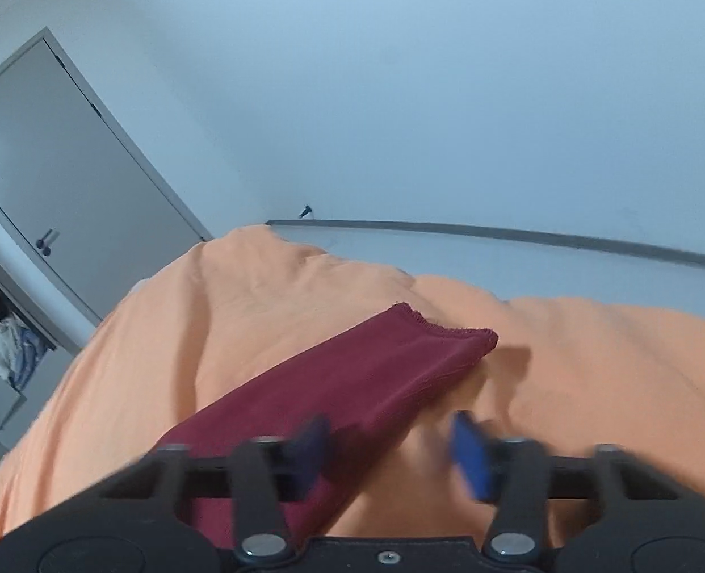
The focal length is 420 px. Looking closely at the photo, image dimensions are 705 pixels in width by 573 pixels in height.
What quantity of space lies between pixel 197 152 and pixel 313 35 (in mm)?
1510

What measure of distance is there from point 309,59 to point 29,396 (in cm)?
237.0

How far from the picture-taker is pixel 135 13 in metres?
1.680

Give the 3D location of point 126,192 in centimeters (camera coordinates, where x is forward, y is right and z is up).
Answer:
(221.8, -133.8, 57.2)

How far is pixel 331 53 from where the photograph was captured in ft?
3.740

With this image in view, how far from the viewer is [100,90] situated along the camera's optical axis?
78.87 inches

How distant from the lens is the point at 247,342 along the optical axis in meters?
0.286

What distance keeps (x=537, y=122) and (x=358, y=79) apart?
56.1cm

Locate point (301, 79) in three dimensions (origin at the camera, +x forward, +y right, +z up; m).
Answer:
(1.340, -0.186, 0.717)

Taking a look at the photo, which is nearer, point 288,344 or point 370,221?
point 288,344

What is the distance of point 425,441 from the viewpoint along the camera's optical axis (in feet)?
0.449

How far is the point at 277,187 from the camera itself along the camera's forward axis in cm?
221.6

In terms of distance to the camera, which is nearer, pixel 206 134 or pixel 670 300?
pixel 670 300

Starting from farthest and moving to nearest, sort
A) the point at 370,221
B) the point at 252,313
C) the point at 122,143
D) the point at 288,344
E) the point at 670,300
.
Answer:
the point at 122,143 → the point at 370,221 → the point at 670,300 → the point at 252,313 → the point at 288,344

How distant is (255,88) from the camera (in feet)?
5.204

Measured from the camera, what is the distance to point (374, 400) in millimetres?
150

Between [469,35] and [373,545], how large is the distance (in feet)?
3.219
